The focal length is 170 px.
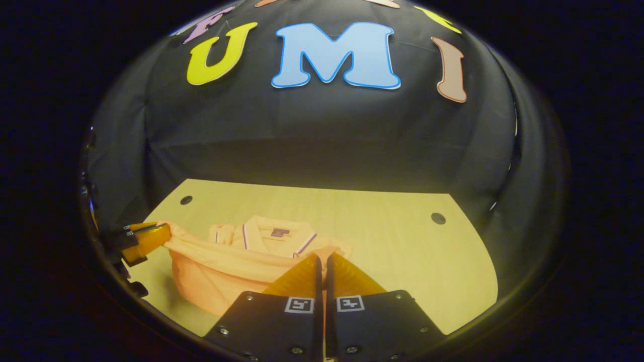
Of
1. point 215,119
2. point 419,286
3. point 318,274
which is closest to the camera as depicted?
point 318,274

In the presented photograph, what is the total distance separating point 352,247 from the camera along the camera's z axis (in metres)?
0.32

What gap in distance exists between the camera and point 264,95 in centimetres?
37.1

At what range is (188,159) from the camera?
1.570 feet

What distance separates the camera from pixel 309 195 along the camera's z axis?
0.48 metres

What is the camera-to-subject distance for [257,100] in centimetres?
37.9

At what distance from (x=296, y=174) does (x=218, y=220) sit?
0.928 feet

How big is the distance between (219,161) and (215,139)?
92 mm

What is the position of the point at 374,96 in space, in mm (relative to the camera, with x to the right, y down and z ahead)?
(141, -274, 357)

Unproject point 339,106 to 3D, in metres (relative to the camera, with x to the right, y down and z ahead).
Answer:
(0.046, -0.239, 0.383)

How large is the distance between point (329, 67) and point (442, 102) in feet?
1.20

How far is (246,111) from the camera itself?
15.53 inches

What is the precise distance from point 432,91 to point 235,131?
2.067 feet

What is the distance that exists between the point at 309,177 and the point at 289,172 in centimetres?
6.5

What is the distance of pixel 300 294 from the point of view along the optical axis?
7.7 centimetres

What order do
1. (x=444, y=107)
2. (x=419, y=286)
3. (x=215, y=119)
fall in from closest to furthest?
1. (x=419, y=286)
2. (x=444, y=107)
3. (x=215, y=119)

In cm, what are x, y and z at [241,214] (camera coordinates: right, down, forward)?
(-22.1, 9.0, 39.5)

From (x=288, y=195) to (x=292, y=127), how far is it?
0.23 m

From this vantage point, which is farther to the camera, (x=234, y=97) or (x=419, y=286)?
(x=234, y=97)

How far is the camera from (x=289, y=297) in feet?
0.22

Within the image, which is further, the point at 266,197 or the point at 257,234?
the point at 266,197

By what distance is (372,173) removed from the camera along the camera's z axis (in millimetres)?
479
